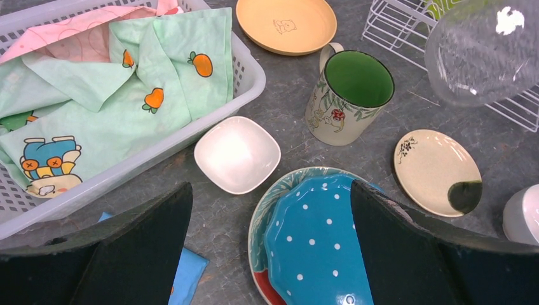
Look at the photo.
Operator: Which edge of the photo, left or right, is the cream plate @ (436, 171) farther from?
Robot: Left.
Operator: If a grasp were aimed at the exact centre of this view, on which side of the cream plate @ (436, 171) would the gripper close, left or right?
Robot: Left.
